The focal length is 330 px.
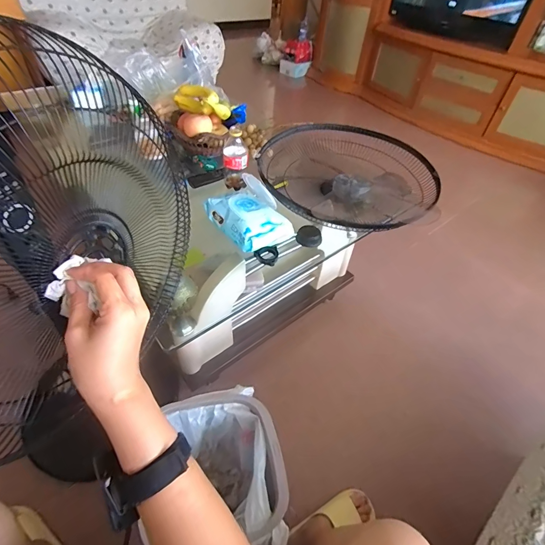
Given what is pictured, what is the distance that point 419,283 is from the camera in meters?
1.335

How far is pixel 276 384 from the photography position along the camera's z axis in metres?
0.998

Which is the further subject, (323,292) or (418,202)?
(323,292)

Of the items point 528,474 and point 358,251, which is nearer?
point 528,474

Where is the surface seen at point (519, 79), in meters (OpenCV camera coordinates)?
(1.515, -1.193, 1.978)

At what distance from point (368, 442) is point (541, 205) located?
213.5 centimetres

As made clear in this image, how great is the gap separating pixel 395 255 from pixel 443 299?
0.864ft

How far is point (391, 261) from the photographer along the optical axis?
4.306 feet

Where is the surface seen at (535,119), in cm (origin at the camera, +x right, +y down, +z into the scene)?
(163.9, -95.9, 202.3)

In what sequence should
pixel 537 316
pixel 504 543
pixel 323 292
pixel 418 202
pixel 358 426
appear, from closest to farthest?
pixel 504 543, pixel 418 202, pixel 358 426, pixel 323 292, pixel 537 316

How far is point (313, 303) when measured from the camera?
42.68 inches

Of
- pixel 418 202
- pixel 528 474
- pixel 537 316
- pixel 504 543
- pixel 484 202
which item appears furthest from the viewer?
pixel 484 202

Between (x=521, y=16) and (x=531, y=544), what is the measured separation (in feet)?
8.653

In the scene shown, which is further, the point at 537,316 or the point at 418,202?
the point at 537,316

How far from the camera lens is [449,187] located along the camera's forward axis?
2426 millimetres

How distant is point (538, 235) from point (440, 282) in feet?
4.055

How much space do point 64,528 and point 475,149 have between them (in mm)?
2807

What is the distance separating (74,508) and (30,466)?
135mm

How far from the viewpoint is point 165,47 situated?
2.278 metres

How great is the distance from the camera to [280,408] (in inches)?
37.59

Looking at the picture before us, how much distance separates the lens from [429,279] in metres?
1.404

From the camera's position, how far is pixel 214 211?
2.353ft

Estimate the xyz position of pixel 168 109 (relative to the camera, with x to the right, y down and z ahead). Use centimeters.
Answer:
(-33.2, -52.0, 101.0)
